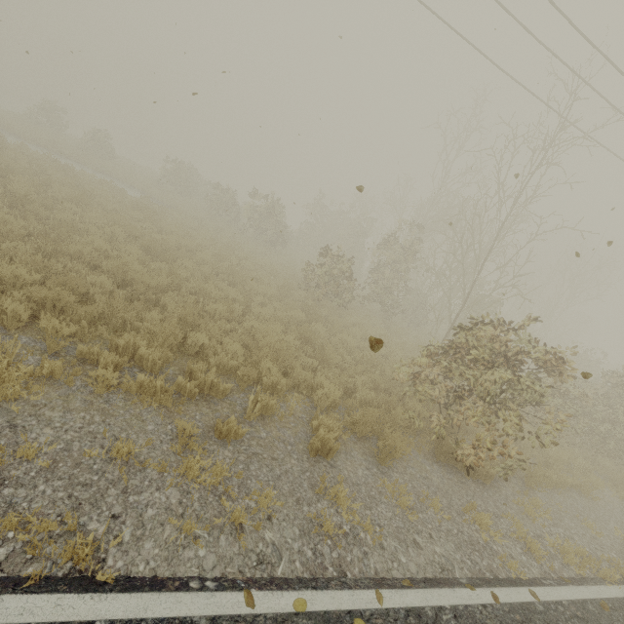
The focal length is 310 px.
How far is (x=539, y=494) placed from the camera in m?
7.04

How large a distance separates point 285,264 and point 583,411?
51.5ft

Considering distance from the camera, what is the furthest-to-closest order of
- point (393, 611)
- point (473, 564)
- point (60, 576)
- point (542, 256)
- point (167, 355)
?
point (542, 256) > point (167, 355) > point (473, 564) > point (393, 611) > point (60, 576)

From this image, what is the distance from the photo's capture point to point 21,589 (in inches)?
85.0

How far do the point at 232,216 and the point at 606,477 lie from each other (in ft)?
79.5

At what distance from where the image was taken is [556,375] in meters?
6.60

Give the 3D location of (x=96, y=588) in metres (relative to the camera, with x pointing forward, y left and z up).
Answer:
(2.33, 1.61, -2.06)

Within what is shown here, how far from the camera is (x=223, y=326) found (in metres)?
7.50

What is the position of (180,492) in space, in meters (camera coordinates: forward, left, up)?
(3.42, 1.44, -1.98)

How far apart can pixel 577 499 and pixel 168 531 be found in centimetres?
954

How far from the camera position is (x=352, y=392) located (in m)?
8.00

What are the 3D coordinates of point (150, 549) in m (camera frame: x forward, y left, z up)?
(2.79, 1.44, -2.13)

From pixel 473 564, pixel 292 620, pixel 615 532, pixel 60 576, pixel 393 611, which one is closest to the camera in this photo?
pixel 60 576

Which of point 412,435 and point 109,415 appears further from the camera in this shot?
point 412,435

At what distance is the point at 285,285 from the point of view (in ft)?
44.4

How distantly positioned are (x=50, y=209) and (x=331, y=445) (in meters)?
11.0

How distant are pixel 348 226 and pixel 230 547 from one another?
28112 mm

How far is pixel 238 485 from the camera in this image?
383 cm

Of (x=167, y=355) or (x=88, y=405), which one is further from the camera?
(x=167, y=355)

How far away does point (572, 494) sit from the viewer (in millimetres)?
7816

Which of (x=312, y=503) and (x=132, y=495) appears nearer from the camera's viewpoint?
(x=132, y=495)

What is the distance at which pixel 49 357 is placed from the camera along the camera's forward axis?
434 centimetres
